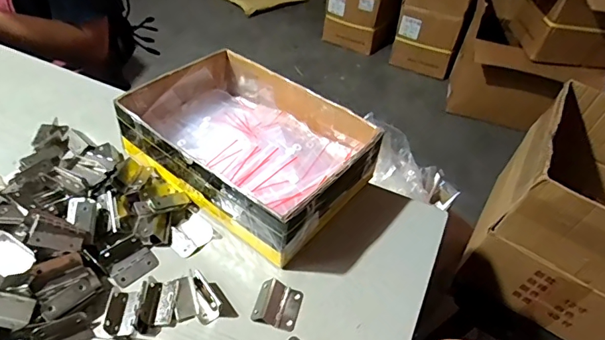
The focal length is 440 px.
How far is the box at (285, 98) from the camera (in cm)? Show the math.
Edges: (128, 91), (317, 234)
Physical size ≈ 27.3 cm
Size in pixels = sqrt((317 - 128)^2 + (234 - 91)^2) = 237 px
Distance = focal length * physical size / size in pixels = 440 * 27.3 / 237 = 50.7 cm
